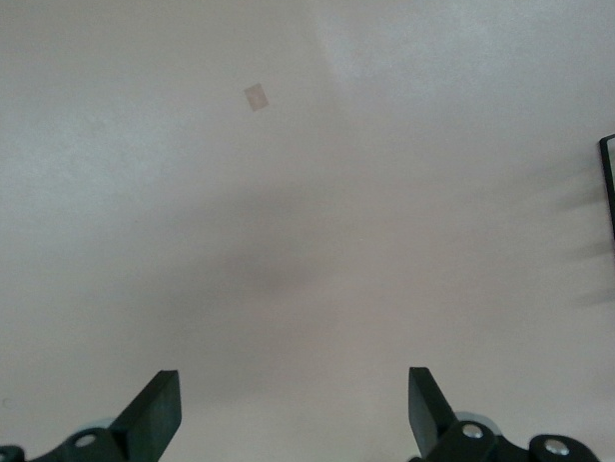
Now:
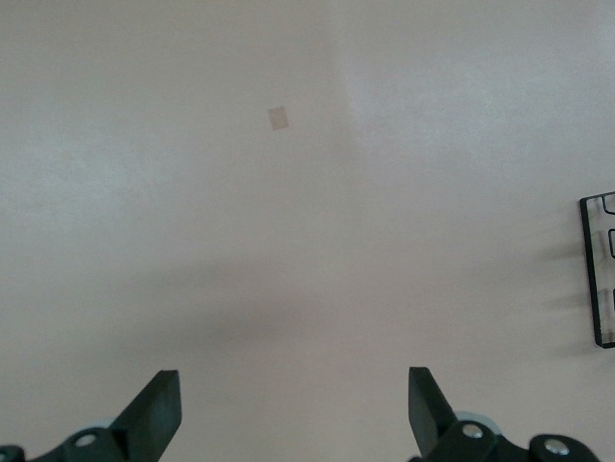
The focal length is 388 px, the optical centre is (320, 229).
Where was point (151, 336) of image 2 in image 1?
[171, 331]
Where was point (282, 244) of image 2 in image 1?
[282, 229]
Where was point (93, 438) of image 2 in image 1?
on the gripper
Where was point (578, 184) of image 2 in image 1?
[597, 123]
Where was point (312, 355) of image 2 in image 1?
[329, 331]
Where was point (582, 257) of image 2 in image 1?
[604, 202]
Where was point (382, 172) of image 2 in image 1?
[376, 140]
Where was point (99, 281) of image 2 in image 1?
[111, 286]
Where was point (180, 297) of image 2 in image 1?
[191, 292]
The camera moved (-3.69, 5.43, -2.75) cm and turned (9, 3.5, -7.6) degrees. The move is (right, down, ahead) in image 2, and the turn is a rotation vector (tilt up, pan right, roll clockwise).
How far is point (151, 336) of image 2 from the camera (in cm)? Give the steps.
Match in image 1: (171, 331)
Lens distortion: small
With the camera's turn undone = (171, 331) rotated by (-9, -3.5, 7.6) degrees = (117, 379)
Shift in y = 379 - 336 = 43 px
Pixels from centre = 379 - 229 = 150 px
Depth = (focal length * move down - pixels from centre * move ahead) / shift = (388 * 5.43 - 150 * (-2.75)) / 43 = (2106.84 - (-412.5)) / 43 = 2519.34 / 43 = 58.6 cm
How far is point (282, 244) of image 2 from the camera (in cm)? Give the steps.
Match in image 1: (282, 229)
Lens distortion: small
With the camera's turn undone = (282, 229) rotated by (-9, -3.5, 7.6) degrees = (254, 284)
Shift in y = 284 - 244 = 40 px
Pixels from centre = 284 - 229 = 55 px
Depth = (focal length * move down - pixels from centre * move ahead) / shift = (388 * 5.43 - 55 * (-2.75)) / 40 = (2106.84 - (-151.25)) / 40 = 2258.09 / 40 = 56.5 cm
